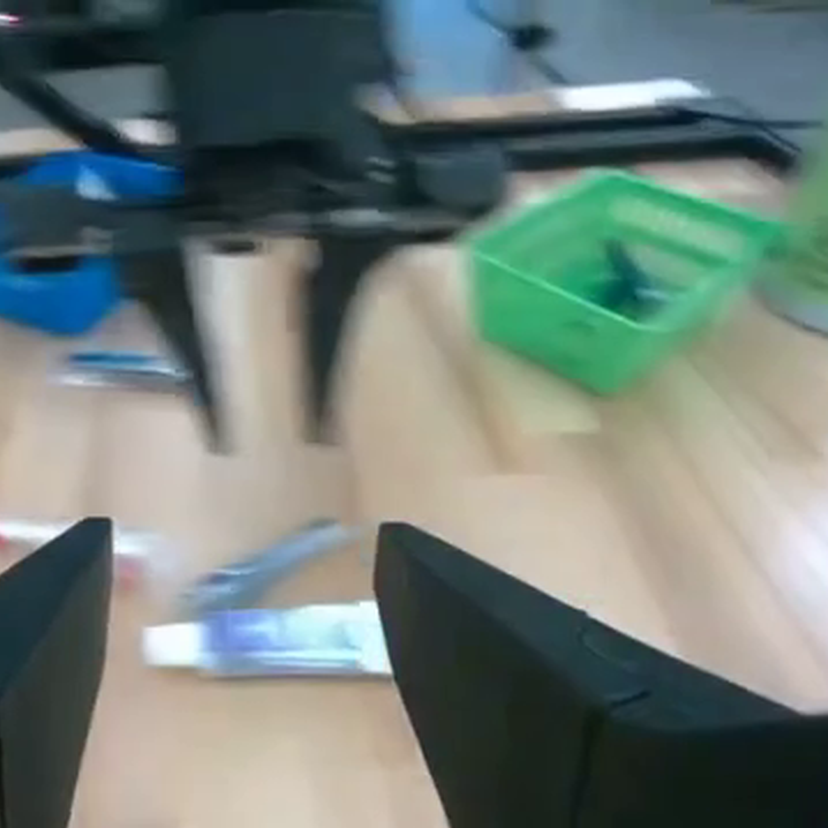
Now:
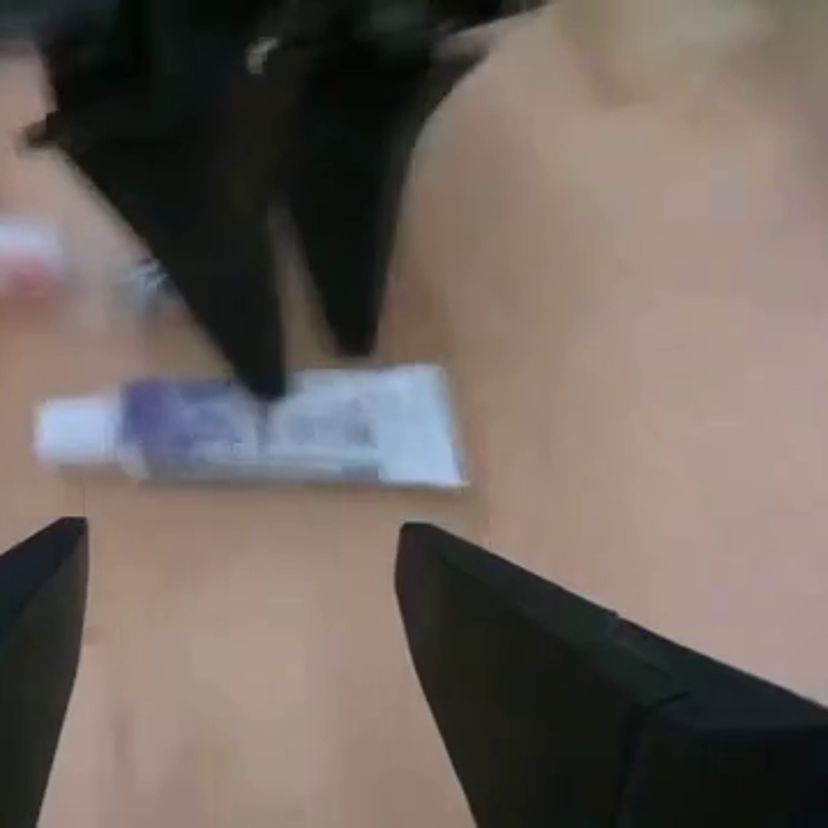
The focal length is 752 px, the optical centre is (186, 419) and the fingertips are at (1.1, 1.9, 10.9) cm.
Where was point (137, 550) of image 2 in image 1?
[206, 724]
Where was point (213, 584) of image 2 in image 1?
[258, 746]
